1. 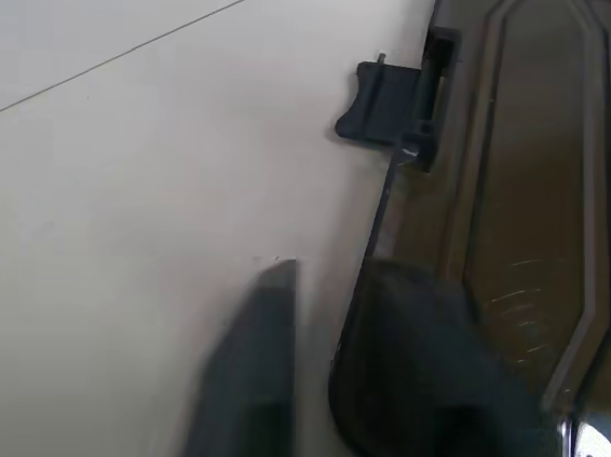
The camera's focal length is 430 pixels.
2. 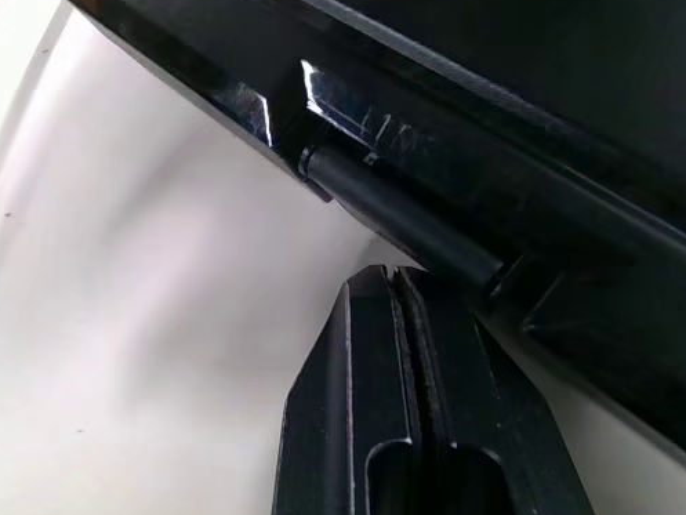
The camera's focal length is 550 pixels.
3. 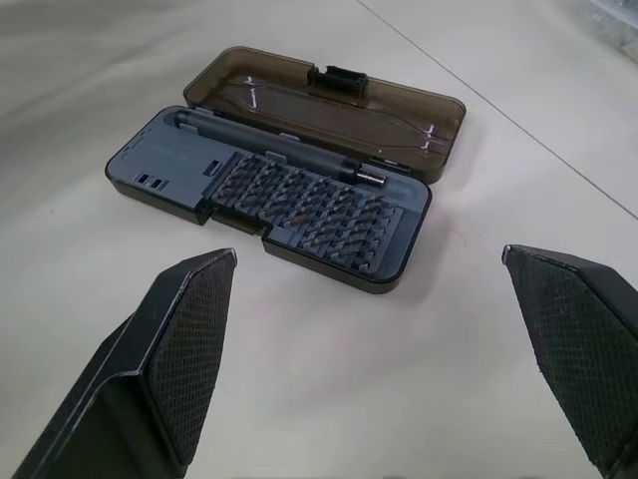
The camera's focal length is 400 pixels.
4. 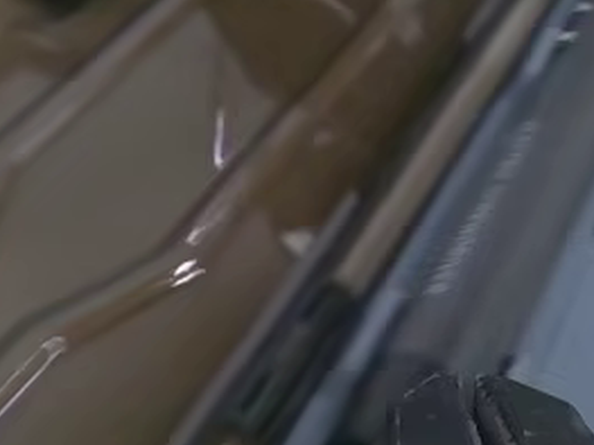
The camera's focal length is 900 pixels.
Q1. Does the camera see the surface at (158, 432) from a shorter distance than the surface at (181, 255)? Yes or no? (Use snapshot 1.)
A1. Yes

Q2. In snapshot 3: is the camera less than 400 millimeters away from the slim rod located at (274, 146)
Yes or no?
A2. Yes

